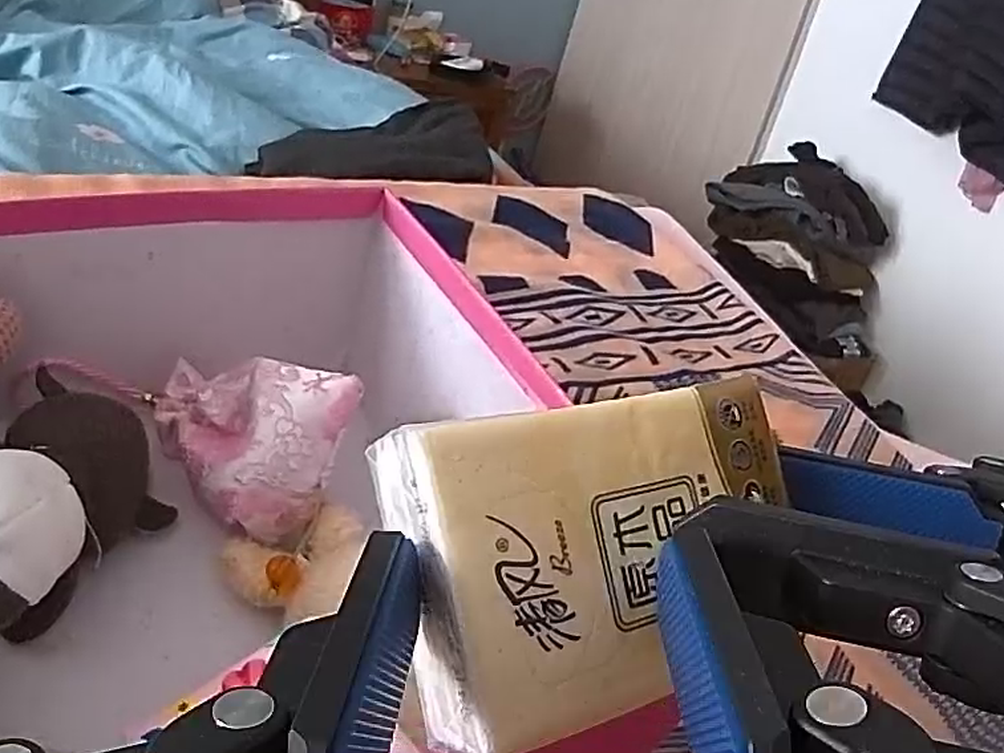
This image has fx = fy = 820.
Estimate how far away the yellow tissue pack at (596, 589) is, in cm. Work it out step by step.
Actual span ~ 5.1 cm
Edge pixels: (566, 406), (618, 718)
Apparent span = sqrt((618 - 566)**2 + (718 - 406)**2) = 316 px
Distance from the camera = focal length * actual span / apparent span = 820 * 5.1 / 316 = 13.2 cm
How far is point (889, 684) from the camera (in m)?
0.331
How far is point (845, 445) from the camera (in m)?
0.489
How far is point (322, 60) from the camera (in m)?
1.191
